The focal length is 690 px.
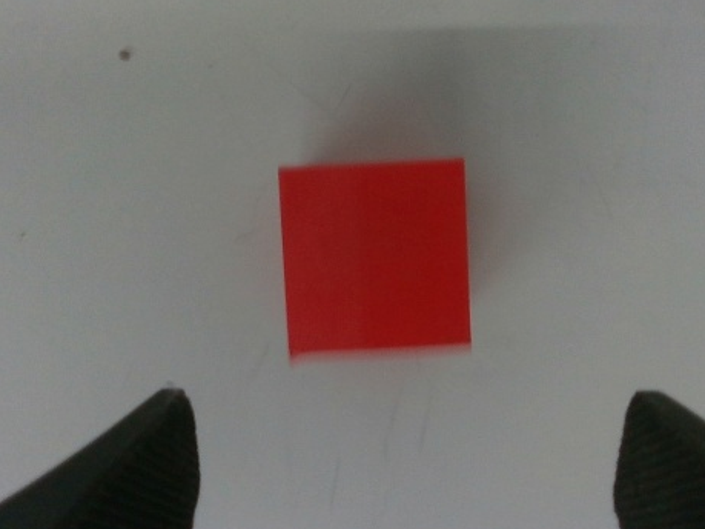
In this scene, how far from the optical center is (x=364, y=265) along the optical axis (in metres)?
0.174

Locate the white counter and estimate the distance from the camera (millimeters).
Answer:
(59,217), 233 millimeters

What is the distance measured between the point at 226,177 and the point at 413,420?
0.104m

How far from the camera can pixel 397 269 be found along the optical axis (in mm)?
175

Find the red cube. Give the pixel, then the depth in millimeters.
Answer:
[375,259], 174 millimeters

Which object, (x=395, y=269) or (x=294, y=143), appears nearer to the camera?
(x=395, y=269)

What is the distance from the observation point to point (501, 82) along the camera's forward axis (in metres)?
0.231

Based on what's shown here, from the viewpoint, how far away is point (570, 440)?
0.237 meters

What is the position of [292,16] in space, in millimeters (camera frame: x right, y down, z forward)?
(-20, -82, 230)

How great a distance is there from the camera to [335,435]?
0.237m

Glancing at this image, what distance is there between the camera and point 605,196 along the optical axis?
9.16 inches

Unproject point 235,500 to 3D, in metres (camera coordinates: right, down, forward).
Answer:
(-0.040, 0.081, 0.238)

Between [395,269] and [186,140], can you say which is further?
[186,140]

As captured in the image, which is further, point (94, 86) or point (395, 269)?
point (94, 86)

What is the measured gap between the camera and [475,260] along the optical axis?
23.3cm

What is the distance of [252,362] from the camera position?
0.773 feet

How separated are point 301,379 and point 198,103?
0.322 ft

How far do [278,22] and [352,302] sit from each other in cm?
10.8

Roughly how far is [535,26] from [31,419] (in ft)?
0.702
